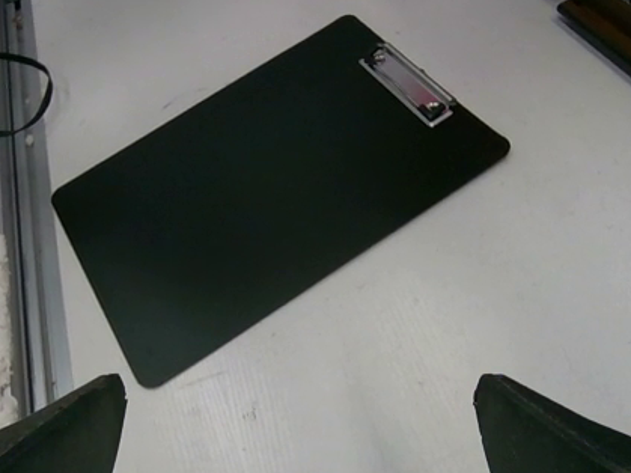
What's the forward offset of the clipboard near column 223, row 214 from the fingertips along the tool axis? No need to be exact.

26 centimeters

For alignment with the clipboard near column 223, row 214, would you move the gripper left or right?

left

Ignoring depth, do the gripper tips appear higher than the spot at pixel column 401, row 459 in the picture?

yes

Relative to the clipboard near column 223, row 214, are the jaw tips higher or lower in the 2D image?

lower

